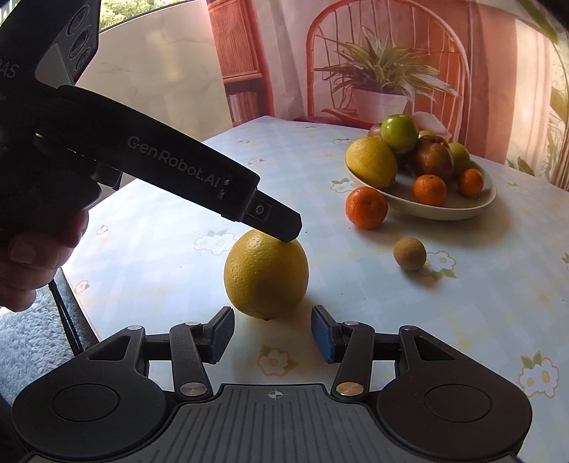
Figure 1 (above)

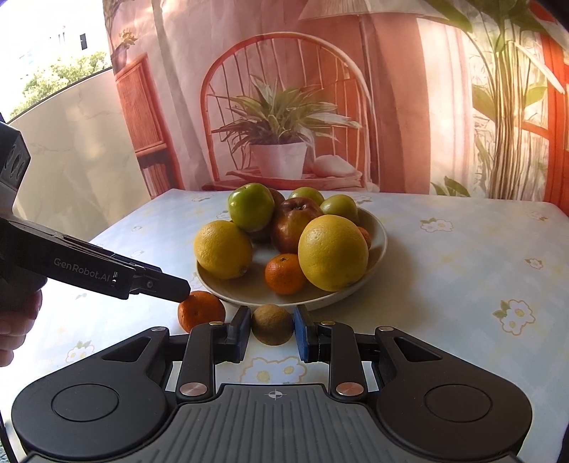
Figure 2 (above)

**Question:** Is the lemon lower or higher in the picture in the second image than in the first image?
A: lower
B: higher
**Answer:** A

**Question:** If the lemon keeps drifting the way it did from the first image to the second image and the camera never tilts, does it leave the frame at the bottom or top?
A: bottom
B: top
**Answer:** A

